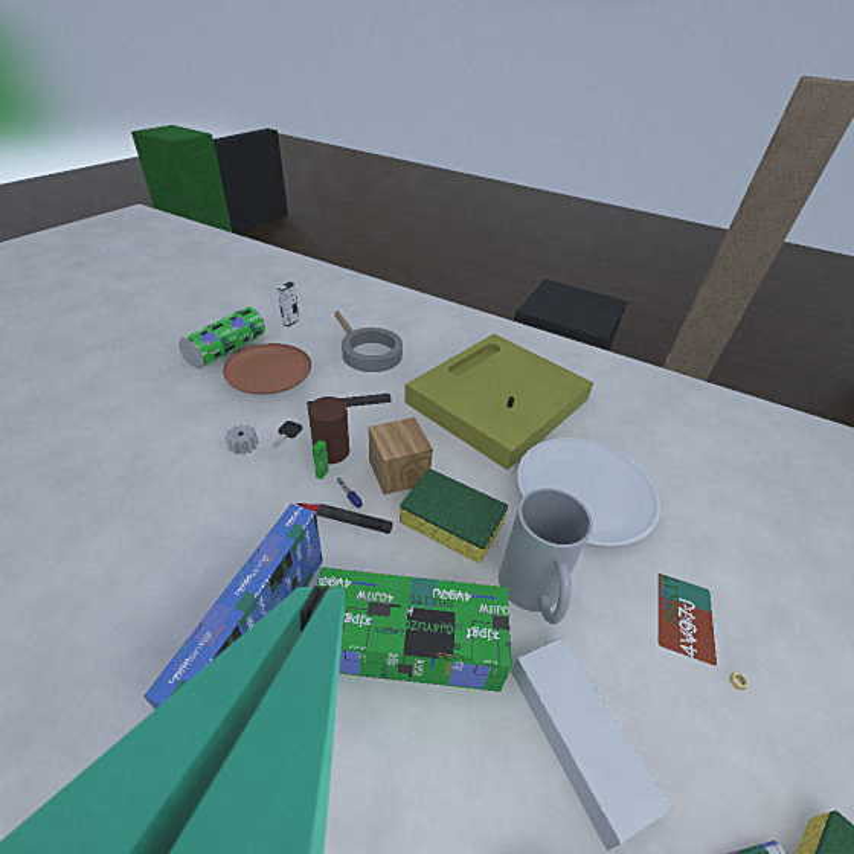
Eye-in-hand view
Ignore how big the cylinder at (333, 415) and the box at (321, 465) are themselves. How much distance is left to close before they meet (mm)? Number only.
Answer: 9
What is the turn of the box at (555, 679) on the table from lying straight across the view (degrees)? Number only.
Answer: 66
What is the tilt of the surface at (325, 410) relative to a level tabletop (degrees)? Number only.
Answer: 1
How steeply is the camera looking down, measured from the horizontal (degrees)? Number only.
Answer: 42
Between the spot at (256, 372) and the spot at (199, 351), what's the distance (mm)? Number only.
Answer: 88
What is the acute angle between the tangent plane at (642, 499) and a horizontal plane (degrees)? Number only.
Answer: 22
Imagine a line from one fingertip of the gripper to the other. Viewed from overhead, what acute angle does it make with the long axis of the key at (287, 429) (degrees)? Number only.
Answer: 68
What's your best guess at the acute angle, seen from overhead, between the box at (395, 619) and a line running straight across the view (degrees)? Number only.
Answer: 5
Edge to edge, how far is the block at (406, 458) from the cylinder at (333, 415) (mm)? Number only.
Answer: 29
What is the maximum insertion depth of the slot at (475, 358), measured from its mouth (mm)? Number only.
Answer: 13
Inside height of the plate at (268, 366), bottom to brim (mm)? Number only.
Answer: 11
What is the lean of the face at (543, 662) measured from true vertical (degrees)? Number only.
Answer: 90
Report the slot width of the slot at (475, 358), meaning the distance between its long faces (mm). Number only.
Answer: 26
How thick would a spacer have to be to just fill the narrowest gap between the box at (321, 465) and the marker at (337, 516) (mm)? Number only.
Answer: 44
